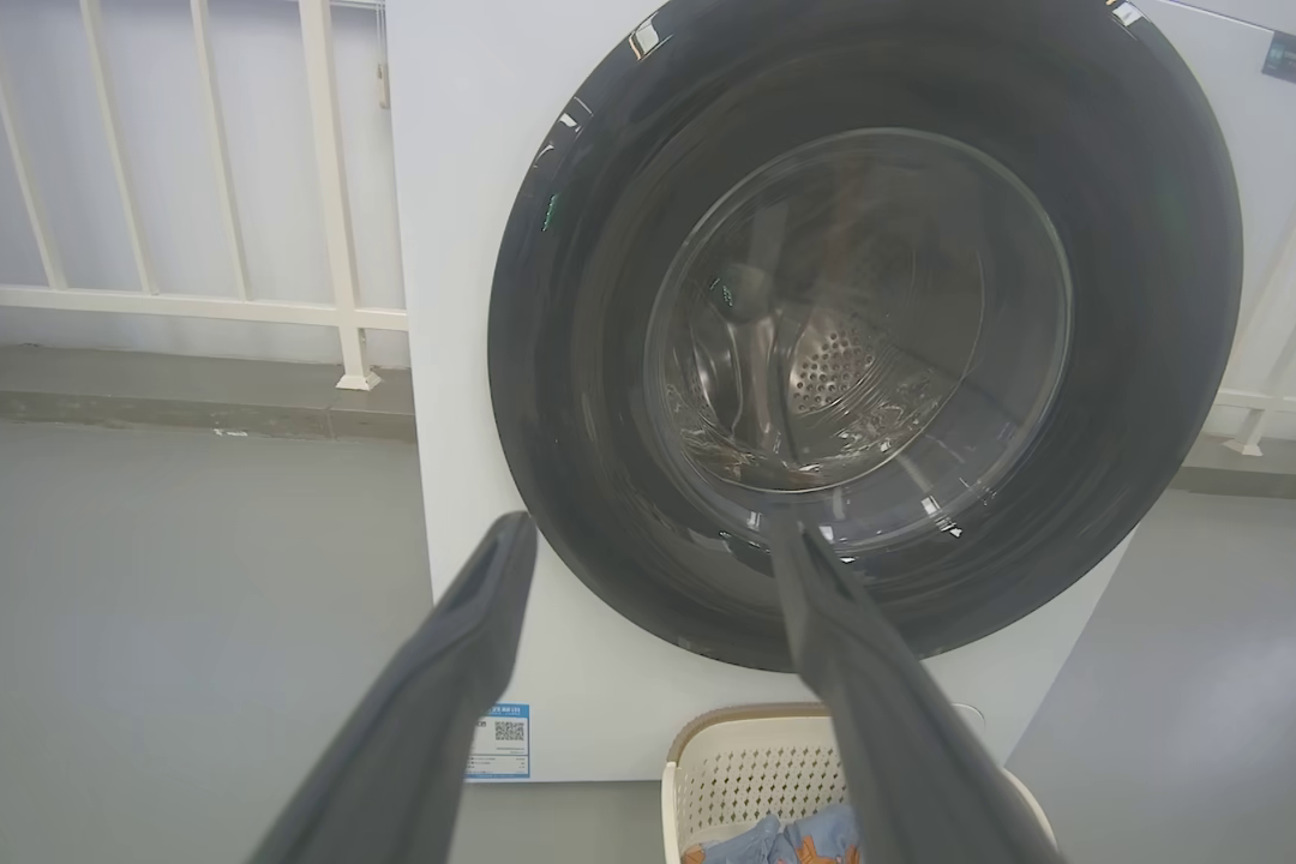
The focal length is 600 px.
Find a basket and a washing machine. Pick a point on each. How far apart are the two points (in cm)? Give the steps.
Basket: at (751, 766), depth ≈ 52.1 cm
Washing machine: at (838, 244), depth ≈ 38.1 cm
Offset in the image plane ≈ 42.1 cm
Depth offset = 52.1 − 38.1 = 14.0 cm
Distance = √(offset in the image plane² + depth offset²) = √(42.1² + 14.0²) = 44.4 cm
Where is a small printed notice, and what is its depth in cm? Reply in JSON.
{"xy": [502, 736], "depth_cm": 50.3}
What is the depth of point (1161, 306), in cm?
35.2
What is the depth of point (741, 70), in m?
0.28
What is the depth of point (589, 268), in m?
0.33
